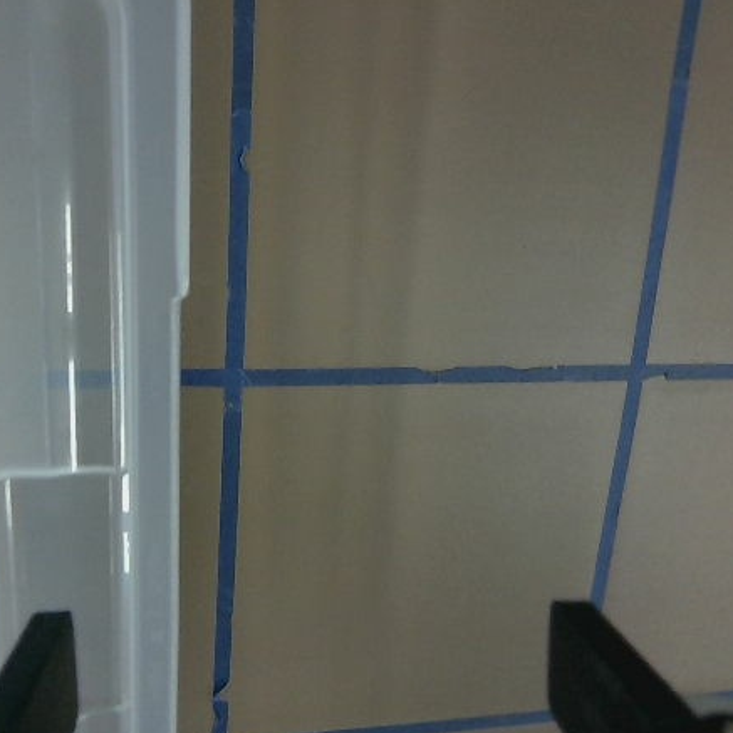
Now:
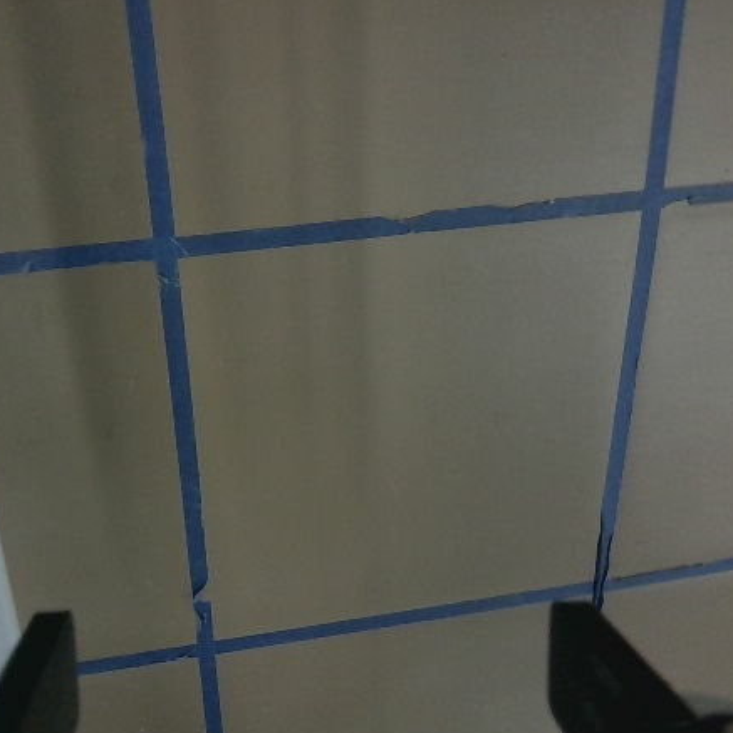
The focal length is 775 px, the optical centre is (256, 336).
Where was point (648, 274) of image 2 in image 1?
[630, 434]
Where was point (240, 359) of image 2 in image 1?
[284, 479]
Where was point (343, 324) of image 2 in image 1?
[374, 455]
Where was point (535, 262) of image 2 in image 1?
[539, 416]
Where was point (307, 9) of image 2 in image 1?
[373, 199]
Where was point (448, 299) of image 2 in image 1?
[464, 441]
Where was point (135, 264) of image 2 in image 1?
[206, 388]
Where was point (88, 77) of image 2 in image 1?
[191, 235]
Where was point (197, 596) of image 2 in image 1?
[217, 695]
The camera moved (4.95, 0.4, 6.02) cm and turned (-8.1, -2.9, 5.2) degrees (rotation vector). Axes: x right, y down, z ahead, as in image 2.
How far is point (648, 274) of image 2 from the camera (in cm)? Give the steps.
Match in image 1: (630, 434)
Lens distortion: small
Corrected for the turn = (630, 434) rotated by (8.1, 2.9, -5.2) degrees = (680, 288)
Shift in x = 680 - 648 = 32 px
Pixels from centre = 680 - 256 = 424 px
Depth = (focal length × move right - pixels from centre × move ahead) / shift = (775 × 4.95 - 424 × 6.02) / 32 = (3836.25 - 2552.48) / 32 = 1283.77 / 32 = 40.1 cm
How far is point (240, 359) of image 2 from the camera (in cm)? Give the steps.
Match in image 1: (284, 479)
Lens distortion: small
Corrected for the turn = (284, 479) rotated by (8.1, 2.9, -5.2) degrees = (330, 363)
Shift in x = 330 - 240 = 90 px
Pixels from centre = 330 - 256 = 74 px
Depth = (focal length × move right - pixels from centre × move ahead) / shift = (775 × 4.95 - 74 × 6.02) / 90 = (3836.25 - 445.48) / 90 = 3390.77 / 90 = 37.7 cm
